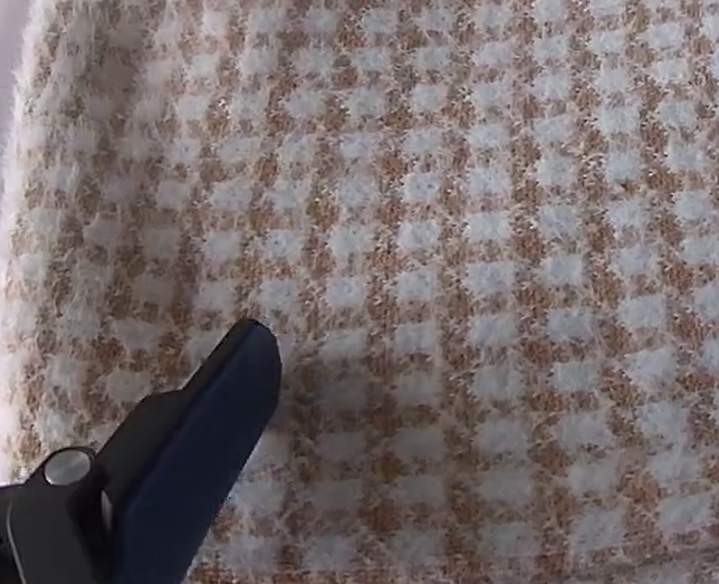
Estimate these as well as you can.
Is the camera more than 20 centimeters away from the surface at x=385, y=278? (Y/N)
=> N
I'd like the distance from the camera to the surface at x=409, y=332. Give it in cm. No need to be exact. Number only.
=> 12
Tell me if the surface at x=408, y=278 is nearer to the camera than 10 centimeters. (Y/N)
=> N
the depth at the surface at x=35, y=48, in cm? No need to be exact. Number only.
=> 16
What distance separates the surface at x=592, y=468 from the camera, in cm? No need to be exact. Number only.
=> 11
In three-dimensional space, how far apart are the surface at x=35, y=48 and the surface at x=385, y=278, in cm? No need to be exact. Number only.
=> 11
